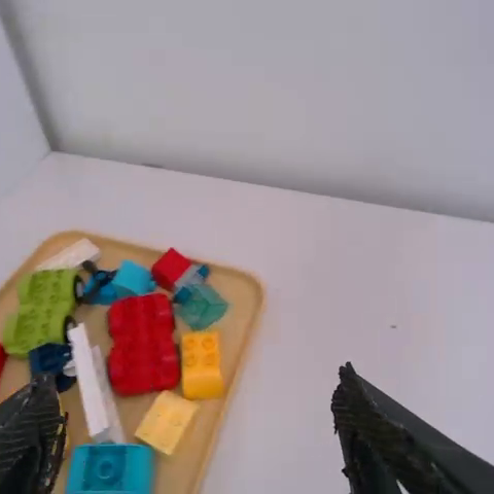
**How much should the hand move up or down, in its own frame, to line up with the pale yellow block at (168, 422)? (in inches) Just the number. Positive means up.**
-7.0

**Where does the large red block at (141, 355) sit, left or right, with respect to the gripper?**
left

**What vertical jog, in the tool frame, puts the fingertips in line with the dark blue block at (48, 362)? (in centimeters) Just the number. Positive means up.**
-15.8

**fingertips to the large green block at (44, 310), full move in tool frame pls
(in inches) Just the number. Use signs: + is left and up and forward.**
5.5, -5.8, 9.9

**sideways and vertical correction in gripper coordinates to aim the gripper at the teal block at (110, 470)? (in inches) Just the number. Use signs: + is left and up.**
2.3, -7.5

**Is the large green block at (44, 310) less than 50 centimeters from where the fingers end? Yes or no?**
yes

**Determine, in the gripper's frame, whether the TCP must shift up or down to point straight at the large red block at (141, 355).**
down

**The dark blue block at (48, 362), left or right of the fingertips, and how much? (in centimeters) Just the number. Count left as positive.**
11.9

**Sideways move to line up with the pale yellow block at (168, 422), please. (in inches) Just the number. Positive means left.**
0.7

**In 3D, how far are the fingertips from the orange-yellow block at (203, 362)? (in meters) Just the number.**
0.252

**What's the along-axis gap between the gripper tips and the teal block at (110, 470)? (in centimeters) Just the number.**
11.4

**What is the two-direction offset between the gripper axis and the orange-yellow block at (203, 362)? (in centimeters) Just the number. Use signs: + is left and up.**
-1.0, -16.1

